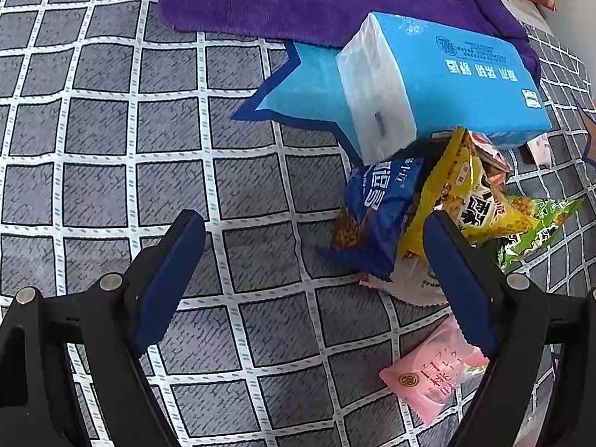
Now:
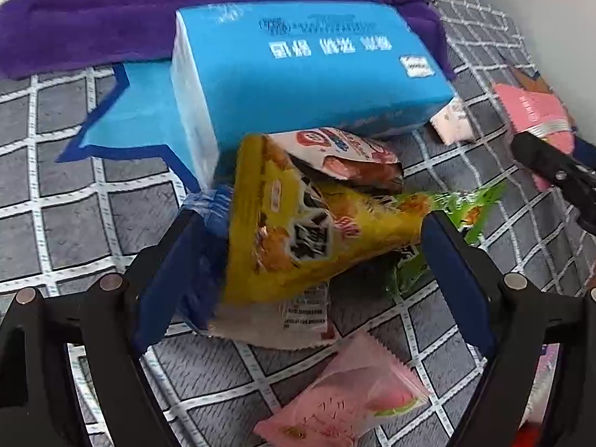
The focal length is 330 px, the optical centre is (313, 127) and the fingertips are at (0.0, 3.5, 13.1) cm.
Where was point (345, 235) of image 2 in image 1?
[497, 212]
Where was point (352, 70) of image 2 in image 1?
[494, 93]
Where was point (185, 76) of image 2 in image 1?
[371, 68]
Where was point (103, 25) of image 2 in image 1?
[286, 4]
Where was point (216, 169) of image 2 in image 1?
[402, 149]
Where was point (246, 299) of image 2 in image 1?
[413, 254]
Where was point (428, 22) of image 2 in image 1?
[530, 60]
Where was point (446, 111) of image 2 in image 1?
[539, 138]
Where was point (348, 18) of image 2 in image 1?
[489, 49]
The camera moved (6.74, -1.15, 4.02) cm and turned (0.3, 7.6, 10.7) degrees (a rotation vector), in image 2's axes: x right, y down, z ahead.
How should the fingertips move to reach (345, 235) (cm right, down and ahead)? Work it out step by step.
Match in image 1: (497, 212)
Lens distortion: too large to triangulate
Depth ≈ 11.3 cm
Right of the camera ≈ 1.1 cm
Down from the camera ≈ 3.9 cm
From the fingertips = (right, down, depth) − fingertips = (1.1, 3.9, 11.3) − (0.0, 3.5, 13.1) = (1.1, 0.4, -1.8) cm
Between the fingers? yes
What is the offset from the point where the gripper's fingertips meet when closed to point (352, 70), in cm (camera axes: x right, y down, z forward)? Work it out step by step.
Match in image 1: (494, 93)
Lens distortion: too large to triangulate
Depth ≈ 16.9 cm
Right of the camera = (x − centre x) × depth / focal length = (352 − 313) × 16.9 / 330 = 2.0 cm
Down from the camera = (y − centre y) × depth / focal length = (70 − 127) × 16.9 / 330 = -2.9 cm
From the fingertips = (right, down, depth) − fingertips = (2.0, -2.9, 16.9) − (0.0, 3.5, 13.1) = (2.0, -6.4, 3.8) cm
Between the fingers? no
